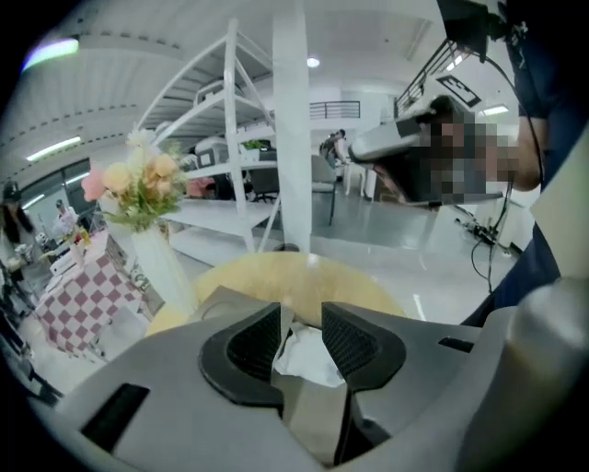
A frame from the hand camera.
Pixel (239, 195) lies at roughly 798 millimetres from the camera.
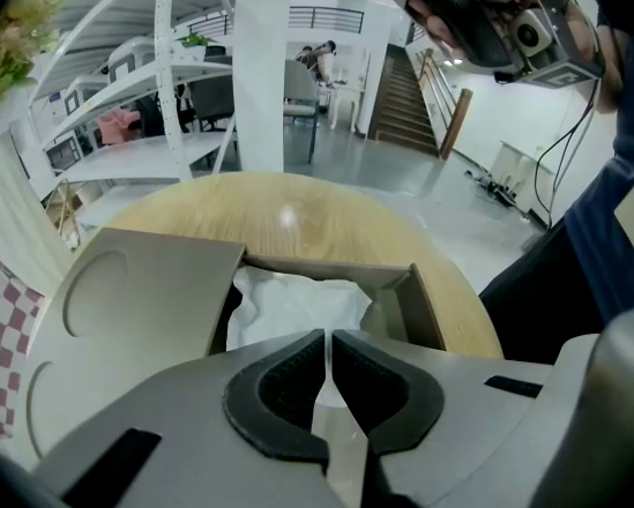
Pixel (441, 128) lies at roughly 2196 millimetres from the camera.
